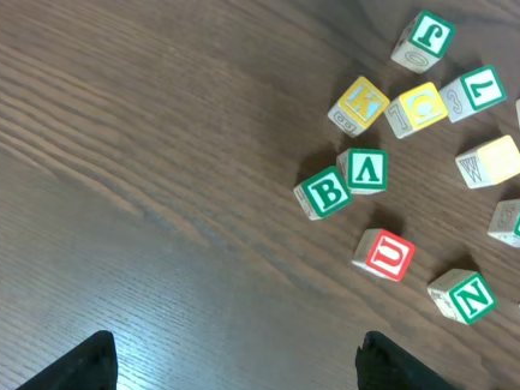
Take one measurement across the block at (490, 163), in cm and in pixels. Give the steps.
Actual span ≈ 3.2 cm
Opposite edges: (482, 144), (499, 182)
Apparent span = √((499 − 482)² + (182 − 144)²) = 42 px
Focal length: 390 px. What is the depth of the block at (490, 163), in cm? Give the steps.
Depth = focal length × actual span ÷ apparent span = 390 × 3.2 ÷ 42 = 29.7 cm
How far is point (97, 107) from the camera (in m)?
0.316
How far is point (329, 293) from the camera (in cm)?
31.5
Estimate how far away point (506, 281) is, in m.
0.321
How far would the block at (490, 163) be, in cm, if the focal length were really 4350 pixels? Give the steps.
Depth = focal length × actual span ÷ apparent span = 4350 × 3.2 ÷ 42 = 331.4 cm
